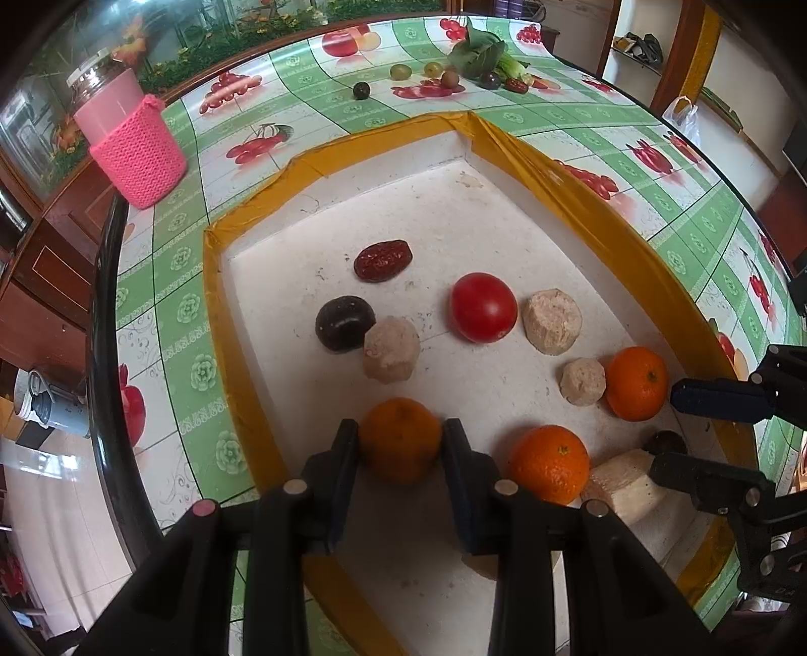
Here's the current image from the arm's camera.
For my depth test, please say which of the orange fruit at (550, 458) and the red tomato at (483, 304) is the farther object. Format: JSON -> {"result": "red tomato"}
